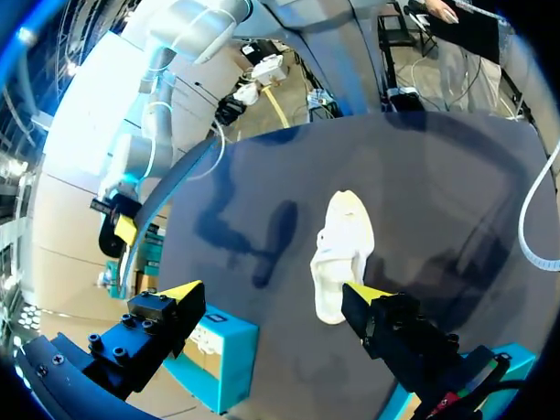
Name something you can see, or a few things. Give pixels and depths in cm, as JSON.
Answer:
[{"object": "shoe", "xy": [342, 253], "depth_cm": 28.4}]

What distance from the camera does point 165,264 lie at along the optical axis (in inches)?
31.73

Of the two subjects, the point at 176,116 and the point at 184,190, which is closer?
the point at 184,190

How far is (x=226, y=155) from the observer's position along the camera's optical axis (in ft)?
2.530

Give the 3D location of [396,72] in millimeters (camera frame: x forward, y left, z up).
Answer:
(1244, -1126, 1309)

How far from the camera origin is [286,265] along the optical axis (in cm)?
49.3

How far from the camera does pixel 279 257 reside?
511 millimetres

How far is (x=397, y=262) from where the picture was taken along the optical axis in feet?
1.172

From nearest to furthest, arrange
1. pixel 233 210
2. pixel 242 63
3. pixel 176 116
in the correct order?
1. pixel 233 210
2. pixel 176 116
3. pixel 242 63

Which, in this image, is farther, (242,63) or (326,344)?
(242,63)

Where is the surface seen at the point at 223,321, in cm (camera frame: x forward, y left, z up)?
(45.9, 15.5, -31.1)

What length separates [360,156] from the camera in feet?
1.549

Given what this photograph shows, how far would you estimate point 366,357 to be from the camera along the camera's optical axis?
1.033 ft

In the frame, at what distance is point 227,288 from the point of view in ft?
1.869

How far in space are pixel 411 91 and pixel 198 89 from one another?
2.295 meters

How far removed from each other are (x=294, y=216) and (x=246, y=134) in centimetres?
175.3

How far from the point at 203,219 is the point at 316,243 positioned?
0.473 metres

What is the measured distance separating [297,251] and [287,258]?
0.034 meters
